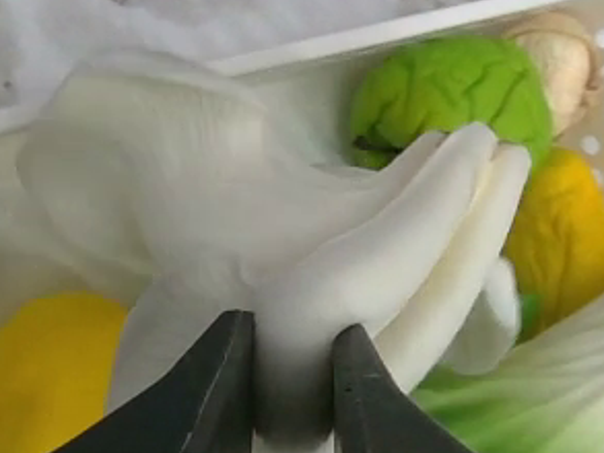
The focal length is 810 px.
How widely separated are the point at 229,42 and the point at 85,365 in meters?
0.132

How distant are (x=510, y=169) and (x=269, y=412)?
85 mm

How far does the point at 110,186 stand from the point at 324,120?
135mm

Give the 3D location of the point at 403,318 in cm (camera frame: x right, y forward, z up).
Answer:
(1.9, 15.2, -1.7)

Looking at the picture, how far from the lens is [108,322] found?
236 millimetres

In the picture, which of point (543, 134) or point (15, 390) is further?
point (543, 134)

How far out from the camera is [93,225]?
200 millimetres

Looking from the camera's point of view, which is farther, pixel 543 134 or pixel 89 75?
pixel 543 134

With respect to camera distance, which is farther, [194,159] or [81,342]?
[81,342]

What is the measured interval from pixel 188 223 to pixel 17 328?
8.6 centimetres

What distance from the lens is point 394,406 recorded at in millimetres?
99

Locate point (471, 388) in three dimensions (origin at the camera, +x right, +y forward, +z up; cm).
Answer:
(5.2, 24.4, -4.9)

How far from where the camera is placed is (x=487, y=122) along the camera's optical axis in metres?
0.268

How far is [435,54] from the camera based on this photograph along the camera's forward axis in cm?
27.3

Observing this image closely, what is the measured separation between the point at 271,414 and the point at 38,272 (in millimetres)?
161

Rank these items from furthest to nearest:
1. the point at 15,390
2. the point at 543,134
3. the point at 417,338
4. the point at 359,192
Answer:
the point at 543,134 > the point at 15,390 > the point at 359,192 > the point at 417,338

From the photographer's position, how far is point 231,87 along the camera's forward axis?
194 millimetres

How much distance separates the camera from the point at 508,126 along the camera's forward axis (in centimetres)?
27.3

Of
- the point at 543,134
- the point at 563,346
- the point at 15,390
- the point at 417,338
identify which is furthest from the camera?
the point at 543,134

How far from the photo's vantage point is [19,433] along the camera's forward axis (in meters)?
0.217

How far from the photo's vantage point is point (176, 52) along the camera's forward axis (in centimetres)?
28.8

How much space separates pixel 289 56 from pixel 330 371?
0.369 feet

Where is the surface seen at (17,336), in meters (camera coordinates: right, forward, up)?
(-0.081, 0.232, -0.032)
